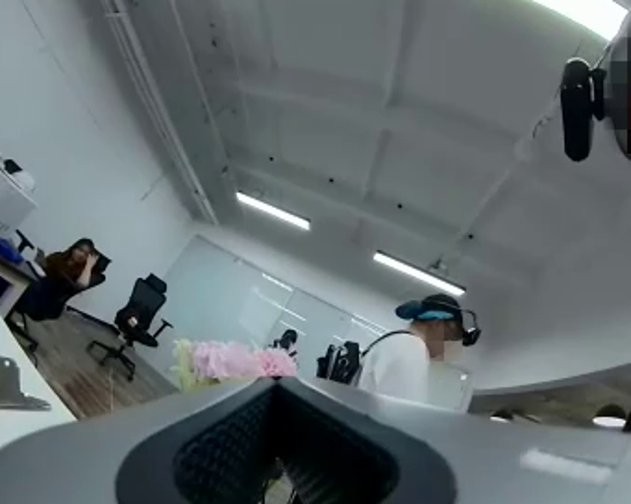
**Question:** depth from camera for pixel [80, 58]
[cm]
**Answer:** 195.4 cm

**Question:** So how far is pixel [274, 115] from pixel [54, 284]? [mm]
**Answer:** 3265 mm

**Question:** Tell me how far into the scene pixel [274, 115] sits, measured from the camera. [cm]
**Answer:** 358.2 cm

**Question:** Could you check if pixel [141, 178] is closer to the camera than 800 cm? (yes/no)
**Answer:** yes

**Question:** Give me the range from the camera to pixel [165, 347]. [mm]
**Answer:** 3965 mm

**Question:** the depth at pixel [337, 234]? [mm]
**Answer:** 5164 mm

